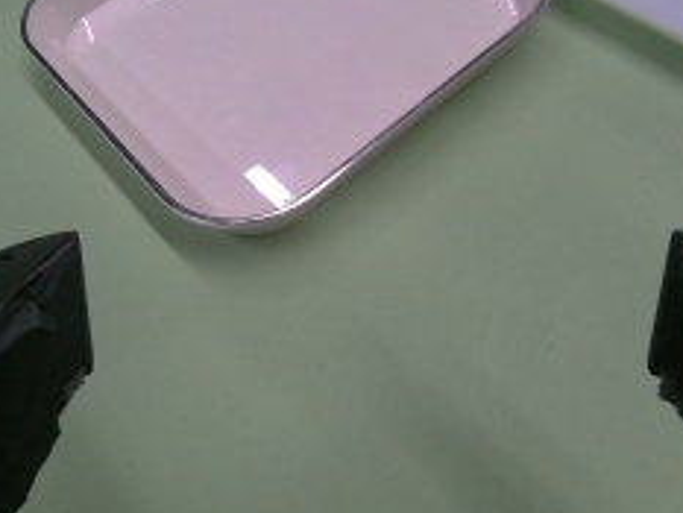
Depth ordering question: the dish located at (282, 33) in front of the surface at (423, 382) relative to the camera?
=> No
